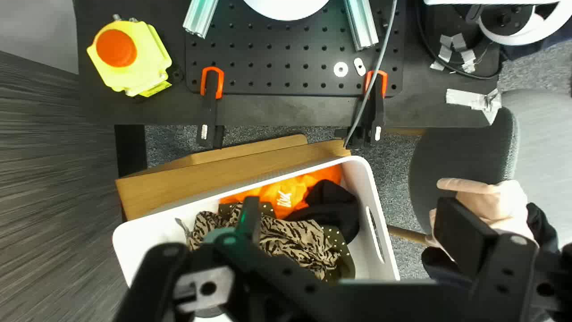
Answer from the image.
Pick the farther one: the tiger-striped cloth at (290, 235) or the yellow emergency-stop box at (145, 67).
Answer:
The tiger-striped cloth.
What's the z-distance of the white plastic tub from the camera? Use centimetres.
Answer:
64.0 centimeters.
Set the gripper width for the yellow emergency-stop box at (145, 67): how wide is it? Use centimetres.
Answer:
8.7 centimeters.
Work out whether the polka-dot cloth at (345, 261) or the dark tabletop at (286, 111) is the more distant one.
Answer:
The polka-dot cloth.
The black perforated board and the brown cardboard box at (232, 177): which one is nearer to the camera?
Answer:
The black perforated board.
